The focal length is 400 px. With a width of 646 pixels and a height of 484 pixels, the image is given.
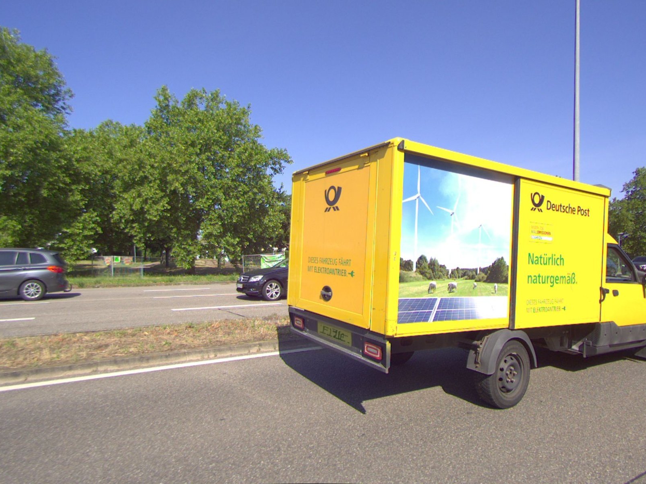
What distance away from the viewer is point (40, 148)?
2439 cm

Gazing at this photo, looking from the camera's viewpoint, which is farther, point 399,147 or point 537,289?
point 537,289

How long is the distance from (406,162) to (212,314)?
6.36 m

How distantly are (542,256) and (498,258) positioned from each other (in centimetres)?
68

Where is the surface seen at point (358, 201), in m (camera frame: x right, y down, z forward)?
(0.26, -0.29, 2.92)

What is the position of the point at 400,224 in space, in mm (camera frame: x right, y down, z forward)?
(617, -134, 3148)

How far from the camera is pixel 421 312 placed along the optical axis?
10.7 feet

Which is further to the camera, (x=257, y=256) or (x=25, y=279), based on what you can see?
(x=25, y=279)

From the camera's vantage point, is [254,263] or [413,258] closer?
[254,263]

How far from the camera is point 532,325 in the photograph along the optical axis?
3.98 metres

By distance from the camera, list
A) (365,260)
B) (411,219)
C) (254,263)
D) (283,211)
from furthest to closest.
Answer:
(411,219)
(365,260)
(254,263)
(283,211)

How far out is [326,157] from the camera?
110 inches

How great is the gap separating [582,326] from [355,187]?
3500 millimetres

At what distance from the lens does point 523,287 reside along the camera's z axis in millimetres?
3909

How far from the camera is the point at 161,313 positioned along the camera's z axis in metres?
8.34

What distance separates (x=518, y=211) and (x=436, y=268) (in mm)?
1172

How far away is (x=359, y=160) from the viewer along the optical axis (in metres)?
2.95

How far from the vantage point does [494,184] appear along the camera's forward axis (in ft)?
12.0

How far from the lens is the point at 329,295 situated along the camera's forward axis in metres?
2.79

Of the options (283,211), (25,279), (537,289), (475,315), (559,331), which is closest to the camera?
(283,211)

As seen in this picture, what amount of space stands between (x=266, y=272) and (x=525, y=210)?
8.96 ft

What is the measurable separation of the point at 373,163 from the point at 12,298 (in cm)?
1323

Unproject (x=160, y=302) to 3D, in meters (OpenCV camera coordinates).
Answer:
(-4.49, 1.59, 10.90)
